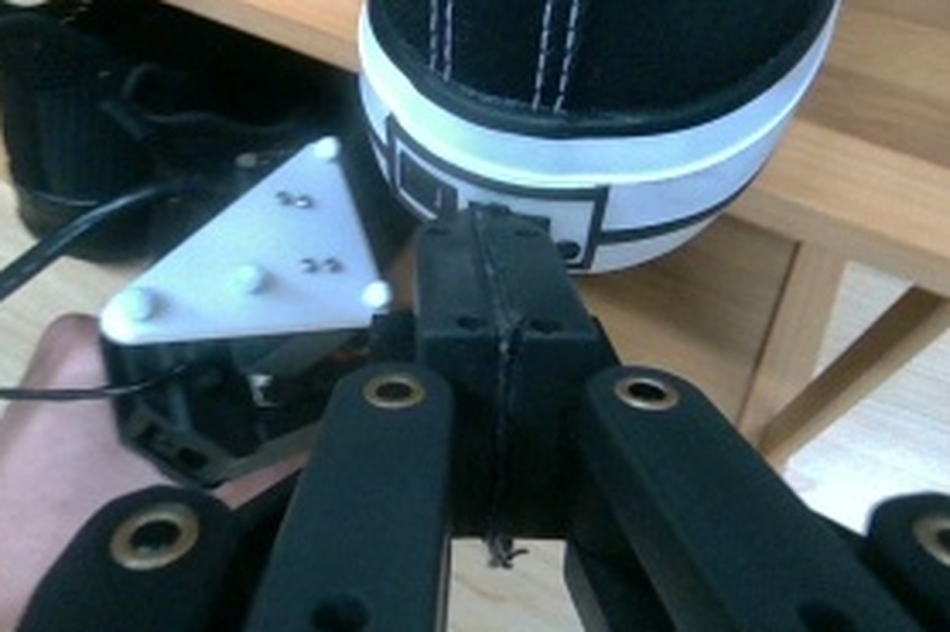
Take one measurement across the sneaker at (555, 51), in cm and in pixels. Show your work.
Actual size ≈ 7.6 cm
Edge pixels: (360, 51), (825, 51)
Size in pixels = 825 − 360 = 465 px
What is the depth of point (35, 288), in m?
0.350
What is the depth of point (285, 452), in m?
0.222
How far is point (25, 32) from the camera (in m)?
0.263
